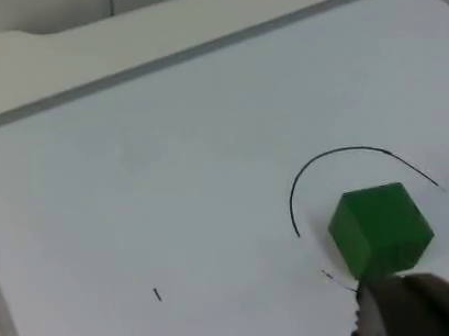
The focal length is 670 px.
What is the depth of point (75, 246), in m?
0.549
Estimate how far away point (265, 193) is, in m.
0.581
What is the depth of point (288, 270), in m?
0.531
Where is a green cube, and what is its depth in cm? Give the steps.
Location: (382, 231)
Endpoints: (340, 250), (418, 209)
Span in pixels = √((418 - 340)² + (250 - 209)²) = 88 px
Actual span ≈ 6.8 cm
Distance = focal length · actual span / span in pixels = 670 · 6.8 / 88 = 51.8 cm
